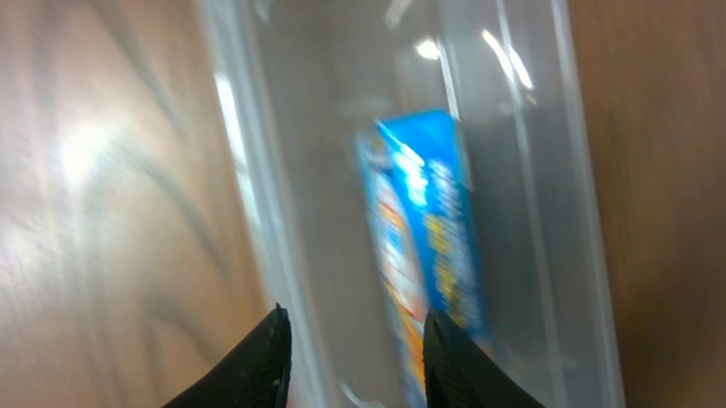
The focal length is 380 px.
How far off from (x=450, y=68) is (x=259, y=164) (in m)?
0.133

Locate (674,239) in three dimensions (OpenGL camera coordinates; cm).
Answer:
(22.3, -2.5, -27.0)

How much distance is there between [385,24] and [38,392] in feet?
0.998

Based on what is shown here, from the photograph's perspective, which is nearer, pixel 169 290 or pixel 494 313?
pixel 169 290

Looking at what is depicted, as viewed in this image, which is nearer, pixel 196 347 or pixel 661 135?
pixel 196 347

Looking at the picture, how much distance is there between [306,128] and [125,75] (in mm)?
107

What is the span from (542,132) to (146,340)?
0.929 ft

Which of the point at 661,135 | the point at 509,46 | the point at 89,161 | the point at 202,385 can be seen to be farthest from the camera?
the point at 661,135

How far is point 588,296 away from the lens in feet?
0.869

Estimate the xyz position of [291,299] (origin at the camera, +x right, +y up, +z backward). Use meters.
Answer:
(-0.045, -0.060, -0.236)

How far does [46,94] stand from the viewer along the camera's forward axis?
207mm

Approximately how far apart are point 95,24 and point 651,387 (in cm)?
44.0

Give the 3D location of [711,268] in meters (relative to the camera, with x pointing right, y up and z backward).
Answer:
(0.254, -0.047, -0.276)

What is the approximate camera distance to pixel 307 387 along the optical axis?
0.243m

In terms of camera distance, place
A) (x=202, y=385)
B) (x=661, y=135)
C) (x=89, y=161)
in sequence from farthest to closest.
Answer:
(x=661, y=135)
(x=89, y=161)
(x=202, y=385)

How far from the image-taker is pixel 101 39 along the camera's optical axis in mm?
208

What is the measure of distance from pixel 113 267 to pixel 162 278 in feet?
0.096

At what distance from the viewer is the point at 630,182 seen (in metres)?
0.261

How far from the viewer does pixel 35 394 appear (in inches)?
8.69

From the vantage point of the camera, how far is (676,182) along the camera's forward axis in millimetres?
266

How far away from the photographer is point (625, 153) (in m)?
0.259

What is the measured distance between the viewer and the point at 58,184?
0.212m
